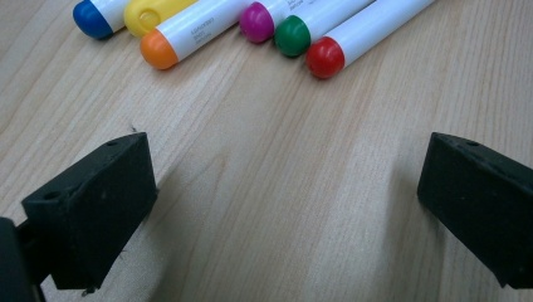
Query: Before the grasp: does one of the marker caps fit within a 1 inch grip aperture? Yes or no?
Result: Yes
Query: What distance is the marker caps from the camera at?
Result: 4.2 inches
